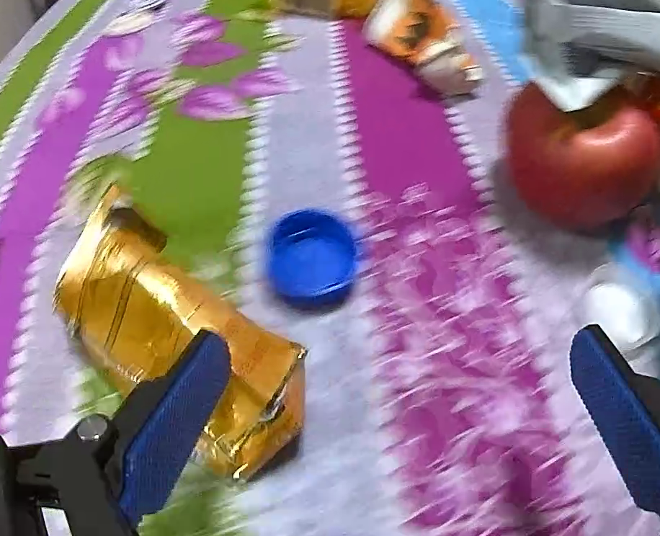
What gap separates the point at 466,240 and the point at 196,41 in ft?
0.754

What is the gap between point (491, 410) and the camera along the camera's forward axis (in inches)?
5.52

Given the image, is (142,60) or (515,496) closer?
(515,496)

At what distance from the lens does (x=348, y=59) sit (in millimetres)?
260

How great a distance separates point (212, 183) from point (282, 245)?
0.169ft

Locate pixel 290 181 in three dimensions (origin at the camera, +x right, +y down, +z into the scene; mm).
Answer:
(-18, -39, 198)

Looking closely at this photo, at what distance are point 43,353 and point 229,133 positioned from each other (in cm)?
13.8

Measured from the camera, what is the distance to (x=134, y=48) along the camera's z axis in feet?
0.875

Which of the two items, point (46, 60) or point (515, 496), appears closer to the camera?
point (515, 496)

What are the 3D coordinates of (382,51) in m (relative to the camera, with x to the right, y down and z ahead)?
(0.032, -0.143, 0.268)

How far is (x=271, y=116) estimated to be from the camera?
0.735ft

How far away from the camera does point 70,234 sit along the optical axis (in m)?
0.176

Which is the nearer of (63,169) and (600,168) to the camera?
(600,168)

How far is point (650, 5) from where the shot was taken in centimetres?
12.3

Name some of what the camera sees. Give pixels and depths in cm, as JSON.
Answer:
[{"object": "table", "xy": [441, 462], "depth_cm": 13.0}, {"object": "blue cap", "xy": [313, 258], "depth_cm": 17.2}, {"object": "gold wrapper", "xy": [166, 318], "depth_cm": 12.6}]

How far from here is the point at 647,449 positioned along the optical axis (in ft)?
0.206

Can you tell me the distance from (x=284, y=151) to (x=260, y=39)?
4.67 inches

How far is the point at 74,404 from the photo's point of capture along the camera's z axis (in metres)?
0.136
